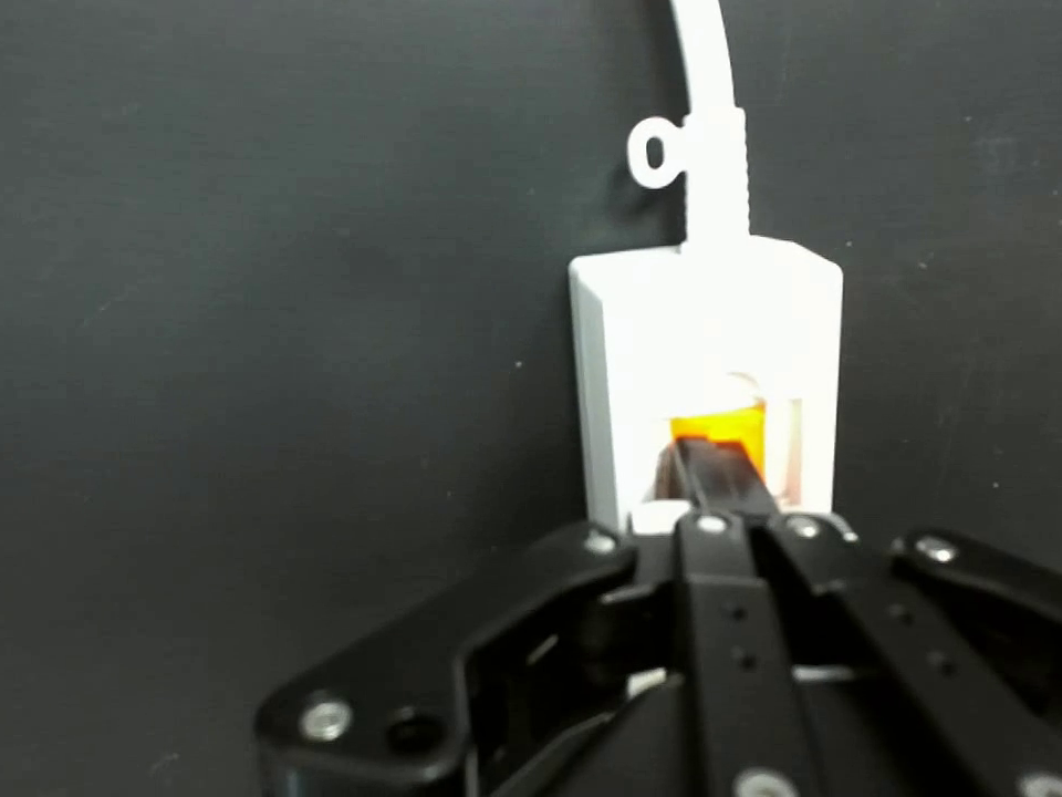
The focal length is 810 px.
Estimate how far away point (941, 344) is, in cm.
21.4
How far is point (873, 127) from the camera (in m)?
0.192
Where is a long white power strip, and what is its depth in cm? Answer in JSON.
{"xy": [707, 317], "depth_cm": 15.9}
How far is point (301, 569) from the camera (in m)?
0.204
